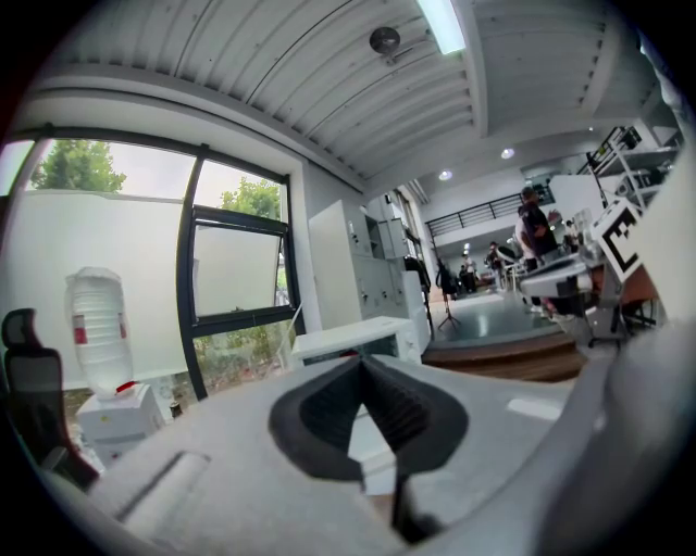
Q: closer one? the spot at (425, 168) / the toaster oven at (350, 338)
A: The toaster oven at (350, 338)
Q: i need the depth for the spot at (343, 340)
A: 0.48 m
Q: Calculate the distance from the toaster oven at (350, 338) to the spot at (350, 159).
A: 2.23 m
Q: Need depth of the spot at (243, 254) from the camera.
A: 1.25 m
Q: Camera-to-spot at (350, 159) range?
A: 1.89 m
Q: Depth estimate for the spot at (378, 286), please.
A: 1.33 m
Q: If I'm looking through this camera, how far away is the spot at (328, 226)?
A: 1.23 m
